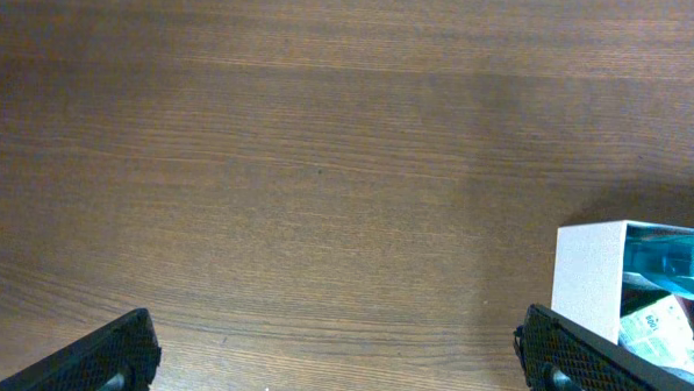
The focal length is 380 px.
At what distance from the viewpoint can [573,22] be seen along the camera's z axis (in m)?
0.37

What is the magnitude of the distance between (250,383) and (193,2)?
400mm

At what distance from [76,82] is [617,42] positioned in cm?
56.4

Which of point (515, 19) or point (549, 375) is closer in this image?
point (549, 375)

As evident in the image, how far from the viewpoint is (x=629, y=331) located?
0.972 feet

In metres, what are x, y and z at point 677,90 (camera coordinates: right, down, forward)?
(0.307, -0.098, 0.351)

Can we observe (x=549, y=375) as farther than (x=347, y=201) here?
No

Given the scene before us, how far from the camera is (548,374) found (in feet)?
0.28

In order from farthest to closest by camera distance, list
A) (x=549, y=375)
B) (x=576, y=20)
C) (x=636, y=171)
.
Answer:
(x=576, y=20) > (x=636, y=171) > (x=549, y=375)

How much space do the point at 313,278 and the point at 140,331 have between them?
0.892ft

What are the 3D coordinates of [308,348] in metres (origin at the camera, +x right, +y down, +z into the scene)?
(-0.035, 0.140, 0.345)

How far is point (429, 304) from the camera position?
342 mm

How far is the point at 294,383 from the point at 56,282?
0.866ft

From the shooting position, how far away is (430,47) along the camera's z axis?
37.9cm

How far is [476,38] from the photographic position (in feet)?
1.23

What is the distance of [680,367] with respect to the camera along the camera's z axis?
285 mm

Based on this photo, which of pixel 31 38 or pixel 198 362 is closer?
pixel 198 362

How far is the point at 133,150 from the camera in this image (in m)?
0.39

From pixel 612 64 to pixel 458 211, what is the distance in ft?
0.67

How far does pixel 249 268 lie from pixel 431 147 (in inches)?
8.27

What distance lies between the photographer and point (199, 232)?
1.218ft

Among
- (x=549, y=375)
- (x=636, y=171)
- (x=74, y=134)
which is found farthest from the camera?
(x=74, y=134)

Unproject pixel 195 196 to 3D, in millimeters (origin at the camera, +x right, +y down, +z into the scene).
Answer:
(-152, 1, 377)
